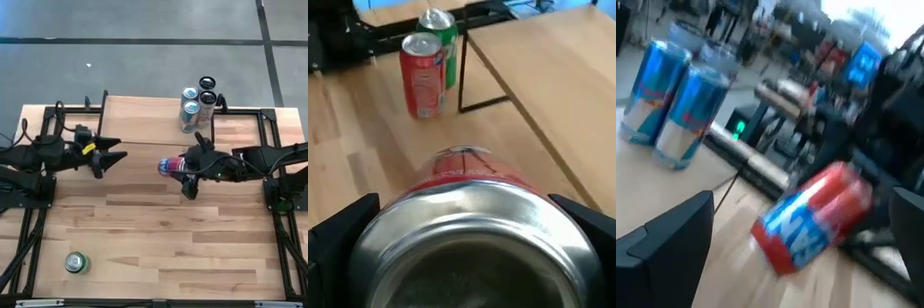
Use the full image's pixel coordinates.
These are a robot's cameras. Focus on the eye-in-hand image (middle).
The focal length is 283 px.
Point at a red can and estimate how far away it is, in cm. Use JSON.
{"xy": [422, 74], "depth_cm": 39.1}
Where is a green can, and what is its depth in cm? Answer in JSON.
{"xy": [440, 35], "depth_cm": 41.0}
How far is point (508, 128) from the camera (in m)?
0.459
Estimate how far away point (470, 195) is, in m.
0.067
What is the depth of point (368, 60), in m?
0.563
